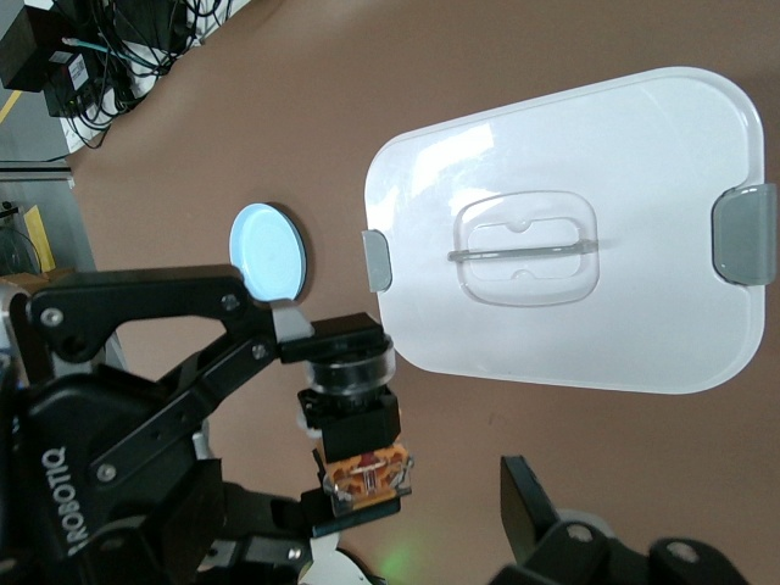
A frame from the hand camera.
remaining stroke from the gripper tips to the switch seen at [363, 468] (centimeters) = 6.6
